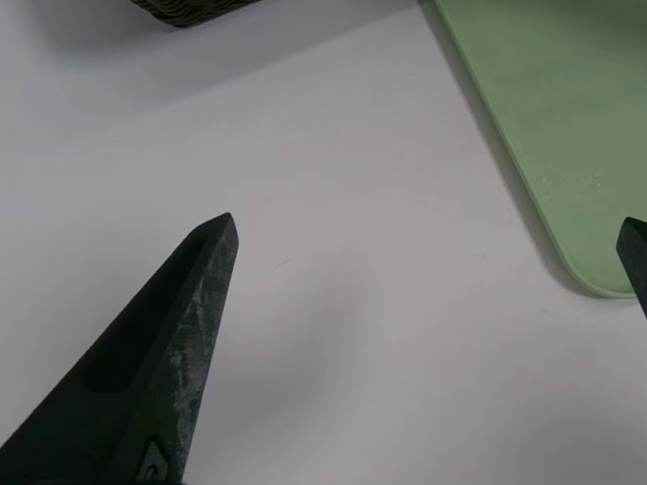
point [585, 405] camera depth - 25.0 centimeters
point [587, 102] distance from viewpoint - 28.9 centimeters
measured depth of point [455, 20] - 32.0 centimeters
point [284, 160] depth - 32.2 centimeters
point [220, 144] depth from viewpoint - 33.4 centimeters
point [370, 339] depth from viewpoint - 28.3 centimeters
